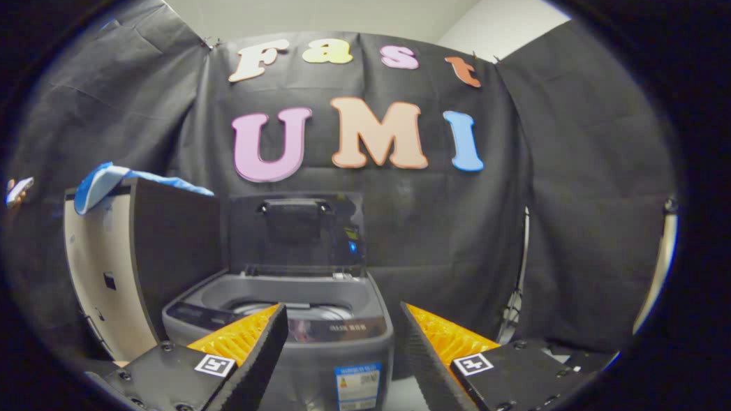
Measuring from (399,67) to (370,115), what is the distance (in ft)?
1.24

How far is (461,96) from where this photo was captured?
2.797 feet

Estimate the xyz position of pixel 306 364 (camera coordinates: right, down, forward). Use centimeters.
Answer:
(-6.7, 22.1, 20.6)

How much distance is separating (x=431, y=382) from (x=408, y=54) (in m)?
1.22

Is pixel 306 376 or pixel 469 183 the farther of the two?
pixel 469 183

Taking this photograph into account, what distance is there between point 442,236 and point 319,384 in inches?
26.01

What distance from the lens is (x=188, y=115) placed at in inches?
26.34

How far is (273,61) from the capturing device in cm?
76.9

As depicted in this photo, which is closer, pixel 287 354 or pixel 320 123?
pixel 287 354

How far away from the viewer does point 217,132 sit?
0.71 metres

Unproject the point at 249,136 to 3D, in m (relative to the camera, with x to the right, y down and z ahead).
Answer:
(-0.412, -0.295, 0.719)

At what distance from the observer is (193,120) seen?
678 mm

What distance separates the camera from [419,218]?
0.75 m

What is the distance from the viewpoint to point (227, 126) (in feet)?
2.35

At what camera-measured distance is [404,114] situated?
0.77 meters

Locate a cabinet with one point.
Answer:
(137,265)

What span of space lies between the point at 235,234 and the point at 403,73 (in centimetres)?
93.6

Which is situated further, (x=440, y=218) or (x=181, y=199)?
(x=440, y=218)
